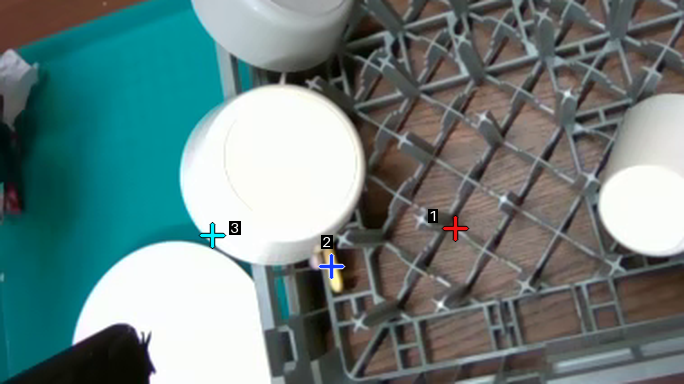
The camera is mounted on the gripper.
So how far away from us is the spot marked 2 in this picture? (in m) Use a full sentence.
Relative to the camera, the spot marked 2 sits at a depth of 0.445 m.

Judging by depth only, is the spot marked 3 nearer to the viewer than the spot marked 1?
Yes

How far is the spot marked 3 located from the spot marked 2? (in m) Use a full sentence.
The actual distance between the spot marked 3 and the spot marked 2 is close to 0.104 m.

